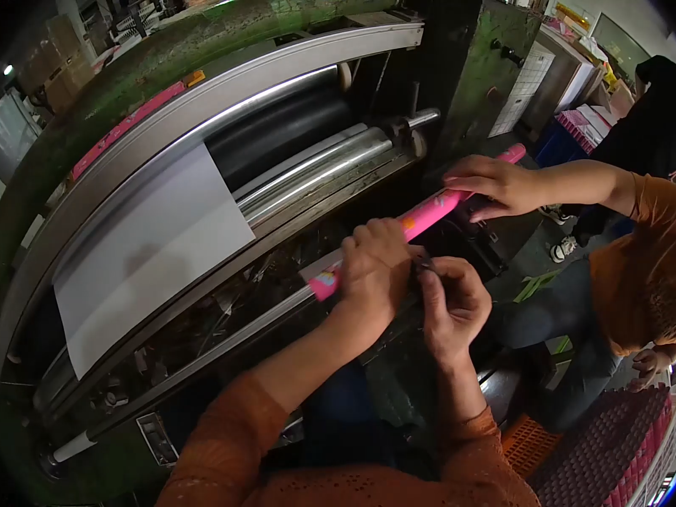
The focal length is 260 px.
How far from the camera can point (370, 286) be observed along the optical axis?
0.875 ft

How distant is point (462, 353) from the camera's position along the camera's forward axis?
0.238m

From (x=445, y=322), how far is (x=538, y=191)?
239 mm

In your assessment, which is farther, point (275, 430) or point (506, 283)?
point (506, 283)

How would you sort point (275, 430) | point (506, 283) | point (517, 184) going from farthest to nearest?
1. point (506, 283)
2. point (517, 184)
3. point (275, 430)

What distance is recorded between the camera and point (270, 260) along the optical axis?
95.9 centimetres

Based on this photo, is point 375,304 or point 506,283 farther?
point 506,283

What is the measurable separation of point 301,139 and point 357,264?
0.283m

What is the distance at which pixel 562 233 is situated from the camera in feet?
3.756

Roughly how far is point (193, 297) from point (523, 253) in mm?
1509

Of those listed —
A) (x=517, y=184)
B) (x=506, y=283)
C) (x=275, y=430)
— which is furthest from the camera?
(x=506, y=283)

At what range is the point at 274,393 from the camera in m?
0.242

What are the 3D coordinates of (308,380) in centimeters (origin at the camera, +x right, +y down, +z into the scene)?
(-3.2, 13.7, 25.5)

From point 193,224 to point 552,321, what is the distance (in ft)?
2.852

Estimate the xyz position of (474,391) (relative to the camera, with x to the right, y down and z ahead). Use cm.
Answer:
(17.3, 17.5, 26.2)

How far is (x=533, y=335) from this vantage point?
56.3 cm

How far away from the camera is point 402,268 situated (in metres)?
0.282

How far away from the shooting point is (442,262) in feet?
0.758

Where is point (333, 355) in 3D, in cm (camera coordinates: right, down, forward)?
(-0.6, 10.8, 26.0)

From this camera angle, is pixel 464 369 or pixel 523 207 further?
pixel 523 207

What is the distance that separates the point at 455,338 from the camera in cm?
22.9

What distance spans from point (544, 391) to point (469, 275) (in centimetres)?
101.9

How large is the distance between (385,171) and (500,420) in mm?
936
